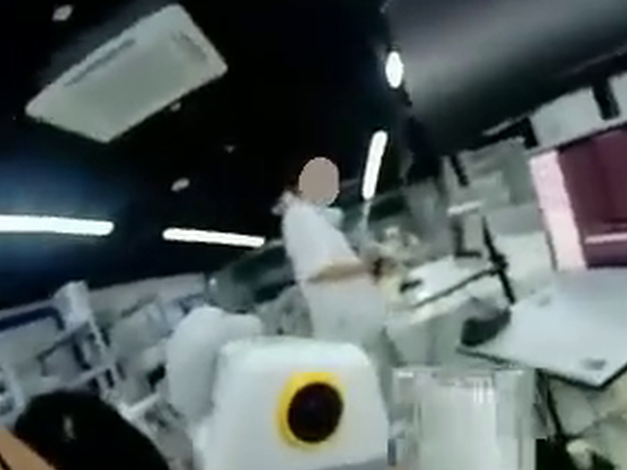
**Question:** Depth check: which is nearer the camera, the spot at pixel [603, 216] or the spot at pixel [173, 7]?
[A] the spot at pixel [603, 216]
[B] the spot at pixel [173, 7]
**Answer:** A

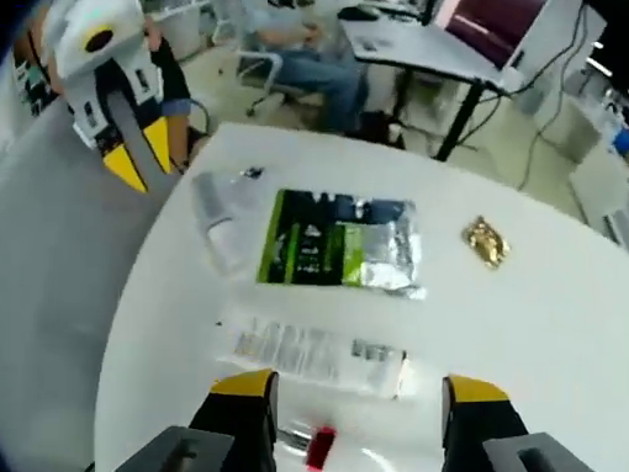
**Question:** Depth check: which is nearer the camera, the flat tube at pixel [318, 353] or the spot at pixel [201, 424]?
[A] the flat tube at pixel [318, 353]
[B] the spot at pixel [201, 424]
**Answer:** B

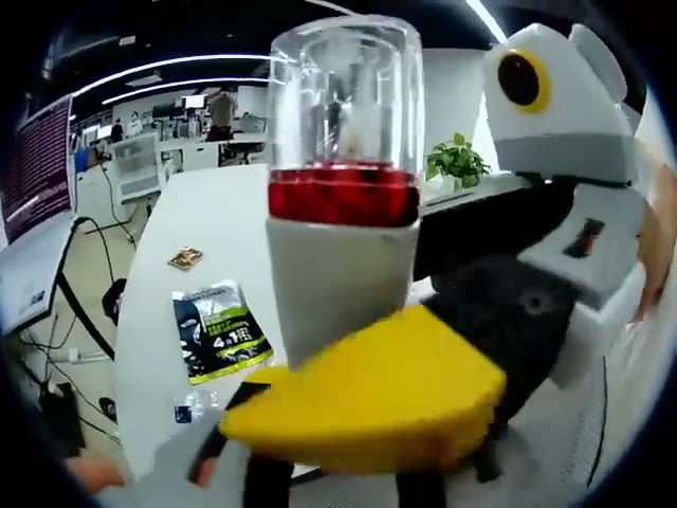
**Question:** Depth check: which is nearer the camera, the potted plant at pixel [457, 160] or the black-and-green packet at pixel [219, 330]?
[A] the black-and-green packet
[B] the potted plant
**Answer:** A

